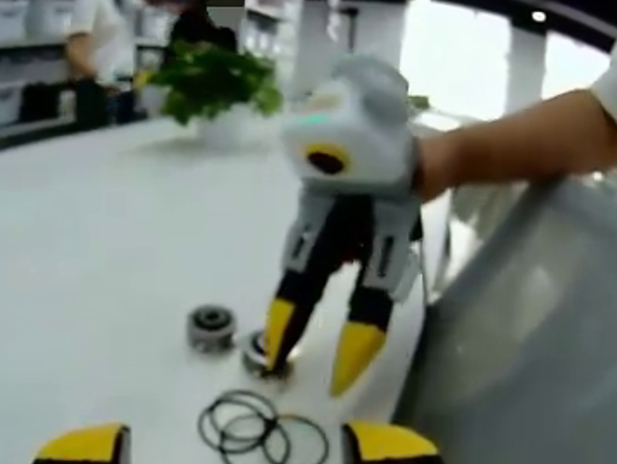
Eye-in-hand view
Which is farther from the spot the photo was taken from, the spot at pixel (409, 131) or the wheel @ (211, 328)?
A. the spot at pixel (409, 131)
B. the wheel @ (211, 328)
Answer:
B. the wheel @ (211, 328)
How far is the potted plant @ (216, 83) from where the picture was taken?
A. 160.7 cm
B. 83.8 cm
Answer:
B. 83.8 cm
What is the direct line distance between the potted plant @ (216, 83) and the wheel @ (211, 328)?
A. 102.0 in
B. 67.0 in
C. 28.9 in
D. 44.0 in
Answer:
C. 28.9 in
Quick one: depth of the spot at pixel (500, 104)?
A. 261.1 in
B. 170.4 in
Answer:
B. 170.4 in
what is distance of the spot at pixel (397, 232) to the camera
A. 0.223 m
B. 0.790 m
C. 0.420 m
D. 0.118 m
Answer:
A. 0.223 m
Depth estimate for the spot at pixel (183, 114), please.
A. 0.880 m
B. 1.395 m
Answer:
A. 0.880 m
